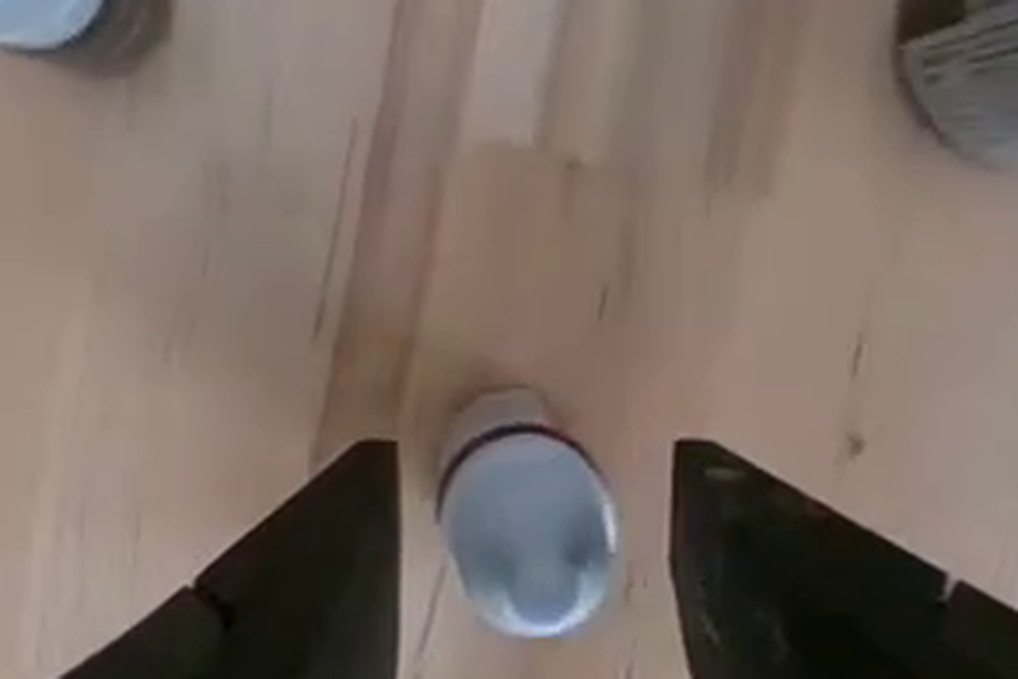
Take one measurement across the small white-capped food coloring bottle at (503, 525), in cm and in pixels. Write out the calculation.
Real size ≈ 1.7 cm
Edges: (444, 555), (601, 477)
Size in pixels = √((601 - 444)² + (555 - 477)²) = 175 px
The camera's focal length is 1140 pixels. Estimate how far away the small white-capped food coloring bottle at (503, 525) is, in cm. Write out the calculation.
Depth = focal length · real size / size in pixels = 1140 · 1.7 / 175 = 11.1 cm
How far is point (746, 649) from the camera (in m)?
0.09
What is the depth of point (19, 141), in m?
0.14
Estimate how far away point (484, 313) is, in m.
0.14
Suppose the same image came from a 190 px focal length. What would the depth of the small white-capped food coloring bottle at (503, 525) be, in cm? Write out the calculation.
Depth = focal length · real size / size in pixels = 190 · 1.7 / 175 = 1.8 cm
